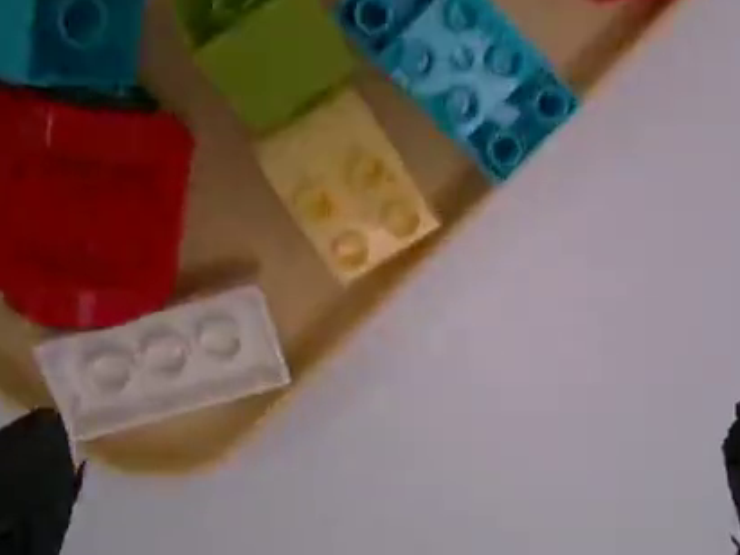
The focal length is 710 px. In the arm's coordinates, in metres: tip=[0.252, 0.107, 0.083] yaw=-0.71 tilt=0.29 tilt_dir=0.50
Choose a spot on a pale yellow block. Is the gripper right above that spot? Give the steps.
Pale yellow block: pixel (346, 184)
Spot straight below the gripper: (364, 251)
Gap right in the picture: about -0.005 m
Gap up in the picture: about 0.018 m
Picture right, in the arm's axes = (cos(yaw), sin(yaw)) = (cos(-0.71), sin(-0.71)) = (0.758, -0.652)
Picture up, in the arm's axes = (-sin(yaw), cos(yaw)) = (0.652, 0.758)
Move = gap right * picture right + gap up * picture up = -0.005 * (0.758, -0.652) + 0.018 * (0.652, 0.758) = (0.008, 0.017) m
Target = tip + move = (0.252, 0.107) + (0.008, 0.017) = (0.260, 0.124) m
Distance to move = sqrt(0.008^2 + 0.017^2) = 0.019 m
Lined up (within 0.02 m)? 0.019 < 0.02, so yes
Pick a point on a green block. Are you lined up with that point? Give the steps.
Green block: pixel (269, 47)
Spot straight below the gripper: (364, 251)
Gap right in the picture: about -0.022 m
Gap up in the picture: about 0.053 m
Picture right, in the arm's axes = (cos(yaw), sin(yaw)) = (cos(-0.71), sin(-0.71)) = (0.758, -0.652)
Picture up, in the arm's axes = (-sin(yaw), cos(yaw)) = (0.652, 0.758)
Move = gap right * picture right + gap up * picture up = -0.022 * (0.758, -0.652) + 0.053 * (0.652, 0.758) = (0.018, 0.055) m
Target = tip + move = (0.252, 0.107) + (0.018, 0.055) = (0.270, 0.162) m
Distance to move = sqrt(0.018^2 + 0.055^2) = 0.058 m
Lined up (within 0.02 m)? 0.058 >= 0.02, so no
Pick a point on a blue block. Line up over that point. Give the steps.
Blue block: pixel (458, 54)
Spot straight below the gripper: (364, 251)
Gap right in the picture: about 0.024 m
Gap up in the picture: about 0.051 m
Picture right, in the arm's axes = (cos(yaw), sin(yaw)) = (cos(-0.71), sin(-0.71)) = (0.758, -0.652)
Picture up, in the arm's axes = (-sin(yaw), cos(yaw)) = (0.652, 0.758)
Move = gap right * picture right + gap up * picture up = 0.024 * (0.758, -0.652) + 0.051 * (0.652, 0.758) = (0.051, 0.023) m
Target = tip + move = (0.252, 0.107) + (0.051, 0.023) = (0.303, 0.130) m
Distance to move = sqrt(0.051^2 + 0.023^2) = 0.056 m
Already lined up (within 0.02 m)? 0.056 >= 0.02, so no
